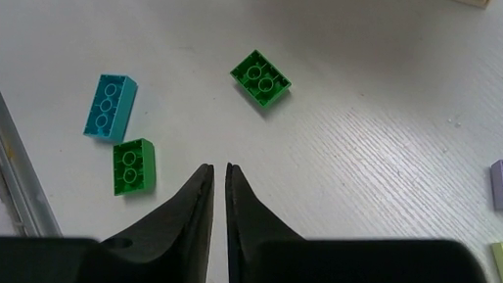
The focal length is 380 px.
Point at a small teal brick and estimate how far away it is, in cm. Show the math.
Pixel: (111, 110)
Edges: (93, 102), (130, 112)
Apparent size = sqrt((130 - 93)^2 + (112 - 102)^2) = 38 px
Real size ≈ 3.9 cm
Depth = focal length * real size / apparent size = 380 * 3.9 / 38 = 39.0 cm
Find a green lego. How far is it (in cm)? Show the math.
Pixel: (256, 73)
Edges: (248, 92), (273, 66)
Apparent size = sqrt((273 - 248)^2 + (92 - 66)^2) = 36 px
Real size ≈ 3.2 cm
Depth = focal length * real size / apparent size = 380 * 3.2 / 36 = 33.8 cm
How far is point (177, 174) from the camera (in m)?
0.350
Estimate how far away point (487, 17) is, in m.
0.309
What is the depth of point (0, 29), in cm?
48.4
